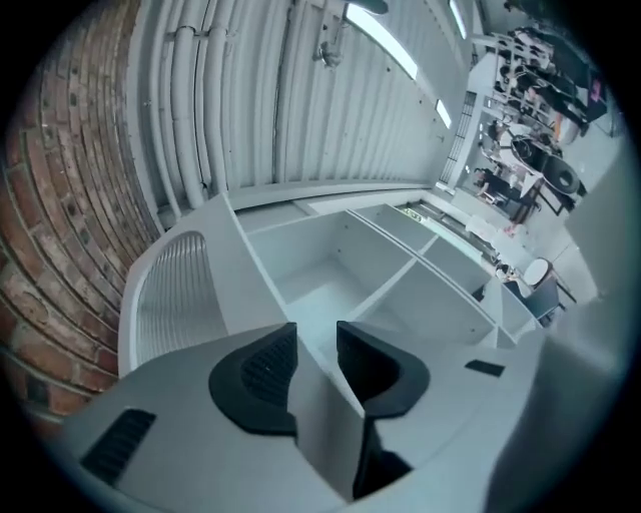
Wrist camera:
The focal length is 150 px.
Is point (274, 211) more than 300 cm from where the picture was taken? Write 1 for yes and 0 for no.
0
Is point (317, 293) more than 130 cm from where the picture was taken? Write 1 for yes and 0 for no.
0
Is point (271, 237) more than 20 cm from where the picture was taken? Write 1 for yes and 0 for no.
1
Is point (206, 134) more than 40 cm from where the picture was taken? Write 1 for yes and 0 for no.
1
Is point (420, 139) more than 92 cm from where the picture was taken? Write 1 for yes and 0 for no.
1
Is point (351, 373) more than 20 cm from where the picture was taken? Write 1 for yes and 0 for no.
0
